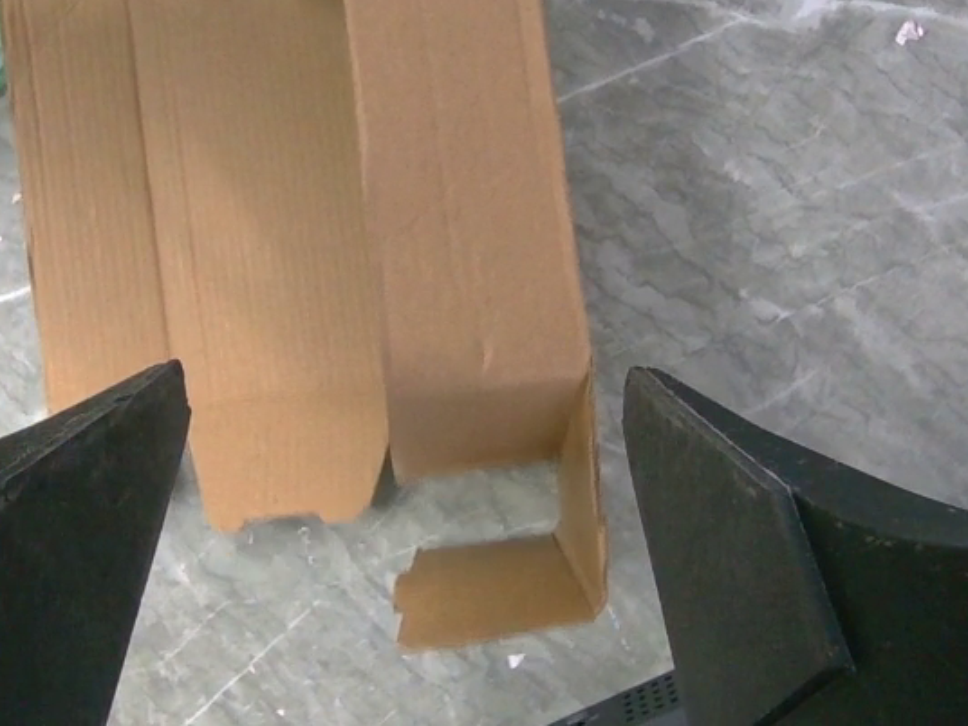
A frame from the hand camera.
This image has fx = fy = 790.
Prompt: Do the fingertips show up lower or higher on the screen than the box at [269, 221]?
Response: Lower

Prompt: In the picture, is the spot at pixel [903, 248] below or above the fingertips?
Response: Above

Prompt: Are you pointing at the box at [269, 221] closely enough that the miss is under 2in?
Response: No

